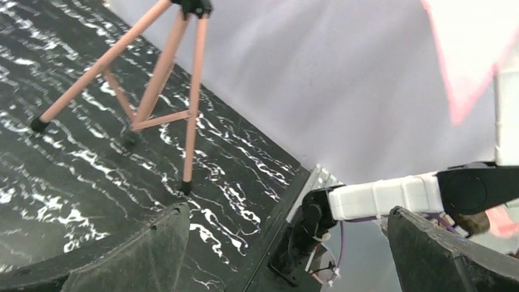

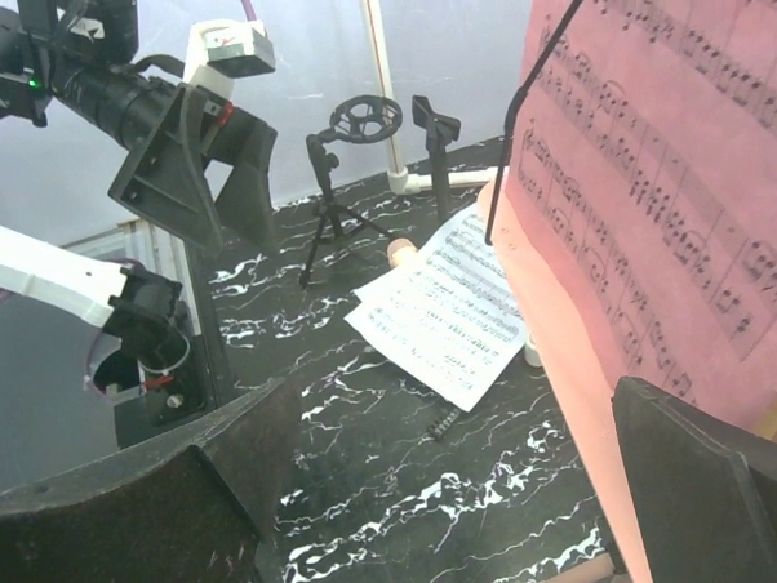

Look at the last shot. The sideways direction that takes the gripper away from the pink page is left.
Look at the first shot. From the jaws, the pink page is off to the right as seen in the photo.
